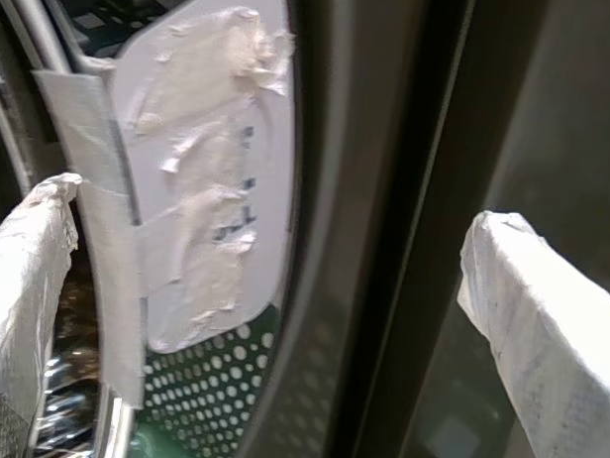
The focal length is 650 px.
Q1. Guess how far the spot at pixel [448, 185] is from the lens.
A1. Roughly 263 millimetres.

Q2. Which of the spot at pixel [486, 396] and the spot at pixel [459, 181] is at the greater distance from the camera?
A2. The spot at pixel [486, 396].

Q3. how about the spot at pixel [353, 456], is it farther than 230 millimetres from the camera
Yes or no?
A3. Yes.

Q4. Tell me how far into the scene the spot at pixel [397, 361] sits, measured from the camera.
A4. Roughly 321 millimetres.

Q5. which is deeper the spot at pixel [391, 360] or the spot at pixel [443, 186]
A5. The spot at pixel [391, 360].

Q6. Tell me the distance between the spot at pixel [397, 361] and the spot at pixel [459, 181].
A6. Roughly 103 millimetres.

